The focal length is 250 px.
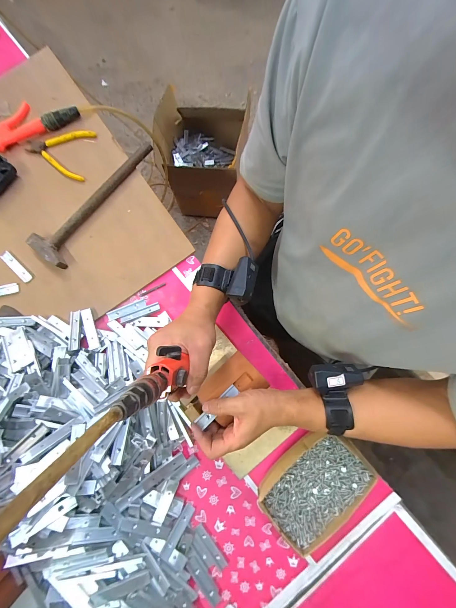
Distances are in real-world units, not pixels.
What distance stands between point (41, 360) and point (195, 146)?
98.9cm

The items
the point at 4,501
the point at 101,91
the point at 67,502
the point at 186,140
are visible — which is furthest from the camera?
the point at 101,91

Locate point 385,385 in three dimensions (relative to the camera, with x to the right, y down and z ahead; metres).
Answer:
(0.227, 0.118, 0.359)

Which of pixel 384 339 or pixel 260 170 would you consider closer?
pixel 384 339

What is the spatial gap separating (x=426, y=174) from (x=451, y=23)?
78 mm

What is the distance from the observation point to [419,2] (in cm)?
14.9

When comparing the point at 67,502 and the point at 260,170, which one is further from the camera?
the point at 67,502

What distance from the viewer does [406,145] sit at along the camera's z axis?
18.1 centimetres

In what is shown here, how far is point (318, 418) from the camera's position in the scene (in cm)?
34.8

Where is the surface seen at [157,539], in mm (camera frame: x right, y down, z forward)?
(-116, 387, 407)

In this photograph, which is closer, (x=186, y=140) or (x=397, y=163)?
(x=397, y=163)

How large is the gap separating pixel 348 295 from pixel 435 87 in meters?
0.205

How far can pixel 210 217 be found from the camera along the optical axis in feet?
3.825

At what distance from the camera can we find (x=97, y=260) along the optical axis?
19.55 inches

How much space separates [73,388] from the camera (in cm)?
41.0

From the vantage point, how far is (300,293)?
0.415m

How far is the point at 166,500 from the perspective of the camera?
42.6cm

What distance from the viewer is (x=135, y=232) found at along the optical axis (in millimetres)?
504

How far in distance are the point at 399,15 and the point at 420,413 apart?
38.4 cm

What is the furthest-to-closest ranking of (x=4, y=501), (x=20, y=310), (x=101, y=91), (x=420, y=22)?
(x=101, y=91) → (x=20, y=310) → (x=4, y=501) → (x=420, y=22)

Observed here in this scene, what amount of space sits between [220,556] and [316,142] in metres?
0.625

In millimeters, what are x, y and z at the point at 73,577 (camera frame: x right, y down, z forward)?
(-228, 404, 366)
